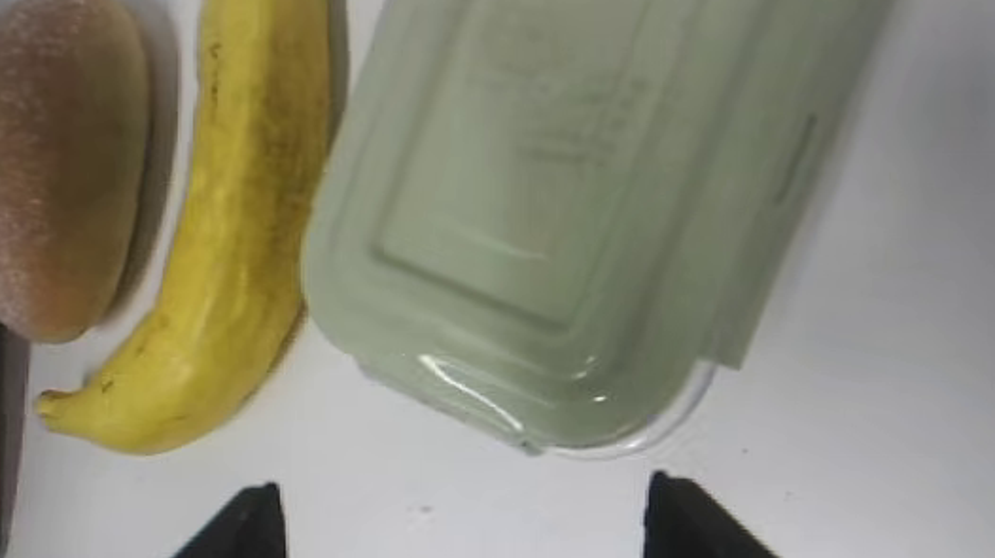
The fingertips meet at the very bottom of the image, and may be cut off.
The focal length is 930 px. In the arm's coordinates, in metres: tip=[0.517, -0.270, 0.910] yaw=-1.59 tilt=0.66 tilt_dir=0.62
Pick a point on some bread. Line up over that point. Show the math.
Bread: pixel (33, 157)
Where the gripper would land: (659, 485)
Gap right in the picture ≈ -0.172 m
Gap up in the picture ≈ 0.094 m
Picture right, in the arm's axes = (cos(yaw), sin(yaw)) = (cos(-1.59), sin(-1.59)) = (-0.019, -1.000)
Picture up, in the arm's axes = (-sin(yaw), cos(yaw)) = (1.000, -0.019)
Move = gap right × picture right + gap up × picture up = -0.172 × (-0.019, -1.000) + 0.094 × (1.000, -0.019) = (0.097, 0.170) m
Goal = tip + move = (0.517, -0.270) + (0.097, 0.170) = (0.614, -0.100) m
Distance to move = √(0.097² + 0.170²) = 0.196 m
Lined up already (within 0.02 m)? 0.196 ≥ 0.02, so no
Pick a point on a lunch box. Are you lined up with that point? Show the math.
Lunch box: pixel (598, 178)
Where the gripper would land: (659, 485)
Gap right in the picture ≈ 0.002 m
Gap up in the picture ≈ 0.065 m
Picture right, in the arm's axes = (cos(yaw), sin(yaw)) = (cos(-1.59), sin(-1.59)) = (-0.019, -1.000)
Picture up, in the arm's axes = (-sin(yaw), cos(yaw)) = (1.000, -0.019)
Move = gap right × picture right + gap up × picture up = 0.002 × (-0.019, -1.000) + 0.065 × (1.000, -0.019) = (0.065, -0.003) m
Goal = tip + move = (0.517, -0.270) + (0.065, -0.003) = (0.582, -0.273) m
Distance to move = √(0.065² + (-0.003)²) = 0.065 m
Lined up (within 0.02 m)? 0.065 ≥ 0.02, so no
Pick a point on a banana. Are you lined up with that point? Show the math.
Banana: pixel (241, 214)
Where the gripper would land: (659, 485)
Gap right in the picture ≈ -0.109 m
Gap up in the picture ≈ 0.074 m
Picture right, in the arm's axes = (cos(yaw), sin(yaw)) = (cos(-1.59), sin(-1.59)) = (-0.019, -1.000)
Picture up, in the arm's axes = (-sin(yaw), cos(yaw)) = (1.000, -0.019)
Move = gap right × picture right + gap up × picture up = -0.109 × (-0.019, -1.000) + 0.074 × (1.000, -0.019) = (0.076, 0.108) m
Goal = tip + move = (0.517, -0.270) + (0.076, 0.108) = (0.593, -0.162) m
Distance to move = √(0.076² + 0.108²) = 0.132 m
Lined up (within 0.02 m)? 0.132 ≥ 0.02, so no
